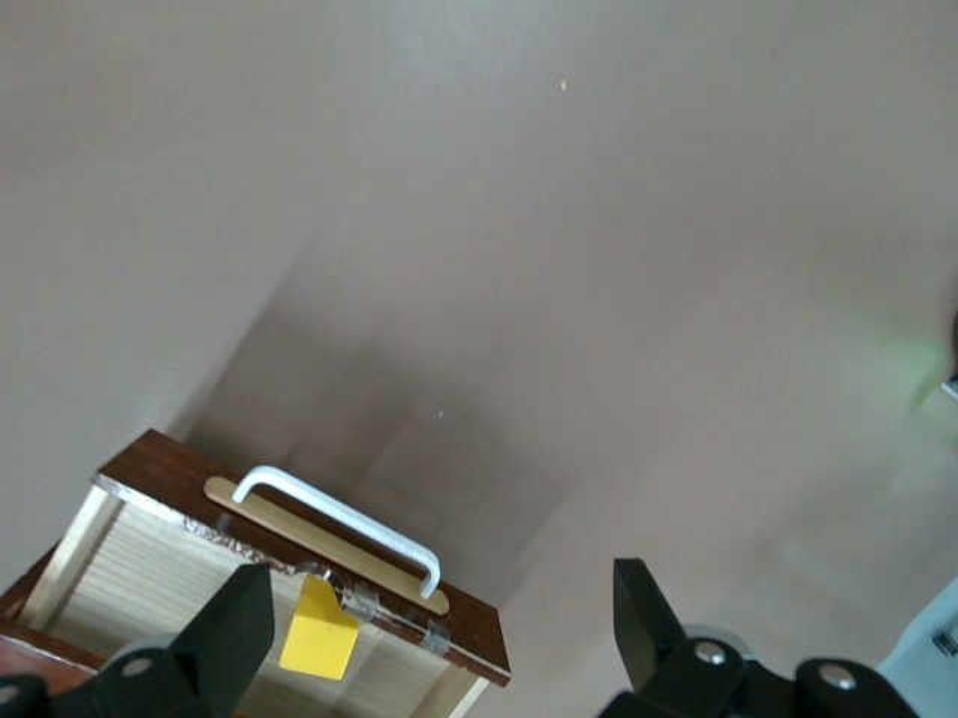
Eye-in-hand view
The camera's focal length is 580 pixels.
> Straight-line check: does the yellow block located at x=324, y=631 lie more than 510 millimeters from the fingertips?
no
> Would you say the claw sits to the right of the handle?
yes
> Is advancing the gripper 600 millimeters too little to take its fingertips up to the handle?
no
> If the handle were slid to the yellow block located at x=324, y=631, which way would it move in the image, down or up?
down
